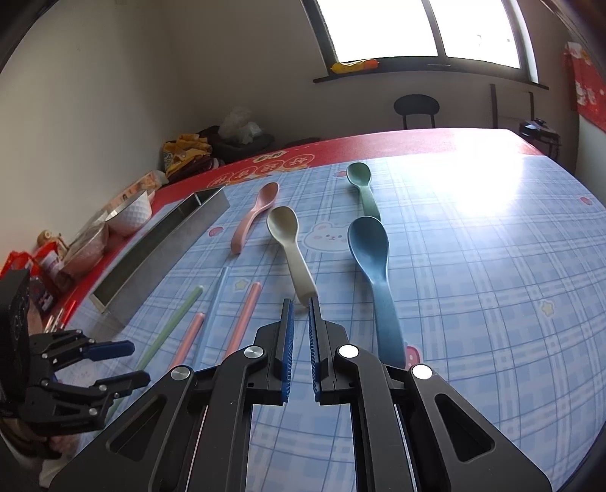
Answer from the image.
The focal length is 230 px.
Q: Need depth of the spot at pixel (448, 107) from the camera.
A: 90.6 cm
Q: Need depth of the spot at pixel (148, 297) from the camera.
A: 26.1 cm
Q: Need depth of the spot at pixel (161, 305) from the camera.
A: 24.1 cm
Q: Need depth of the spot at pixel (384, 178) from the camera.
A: 32.1 cm
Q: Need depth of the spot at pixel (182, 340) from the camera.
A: 18.6 cm
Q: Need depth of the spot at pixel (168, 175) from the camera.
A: 85.5 cm
